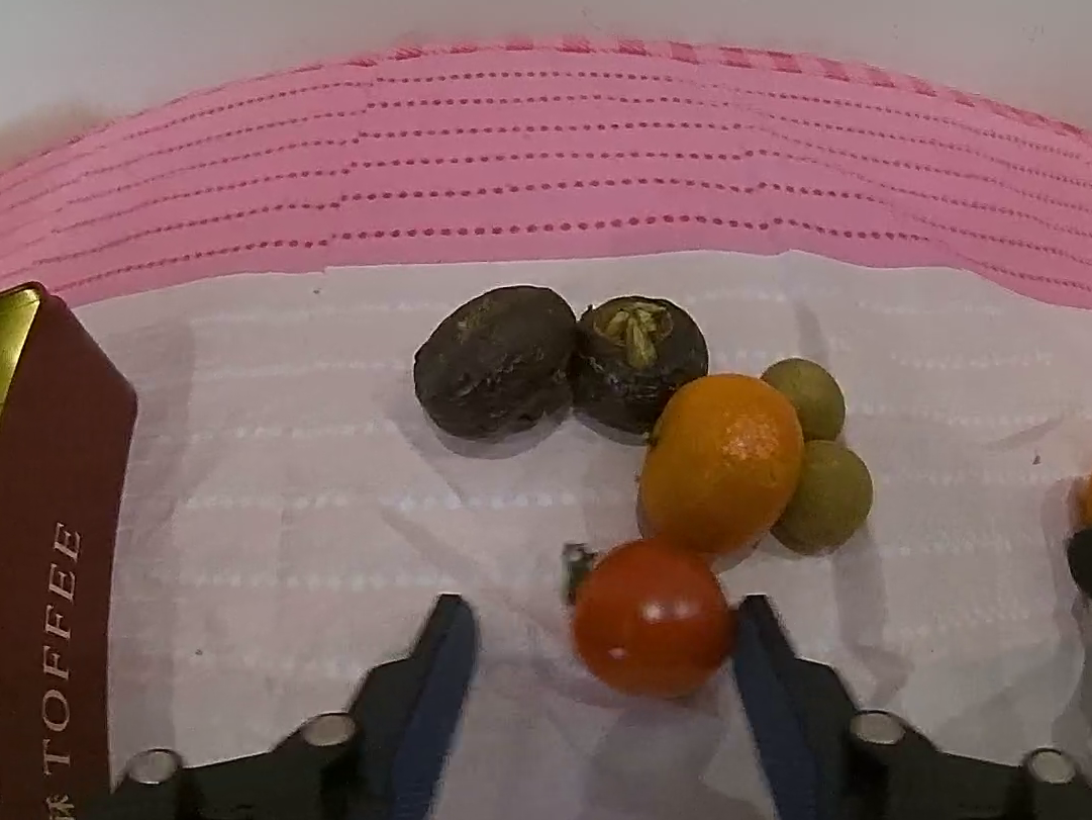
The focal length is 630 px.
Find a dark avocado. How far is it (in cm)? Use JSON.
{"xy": [493, 367], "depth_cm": 13.5}
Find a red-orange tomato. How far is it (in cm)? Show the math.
Location: (650, 609)
Edges: (574, 611), (732, 624)
Span in pixels = √((732 − 574)² + (624 − 611)²) = 159 px
Physical span ≈ 3.0 cm
Distance = focal length × physical span ÷ span in pixels = 630 × 3.0 ÷ 159 = 11.9 cm
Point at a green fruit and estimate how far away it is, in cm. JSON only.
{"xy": [829, 504], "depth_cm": 13.0}
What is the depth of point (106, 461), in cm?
13.0
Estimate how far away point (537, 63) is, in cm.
23.7
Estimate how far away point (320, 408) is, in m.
0.154
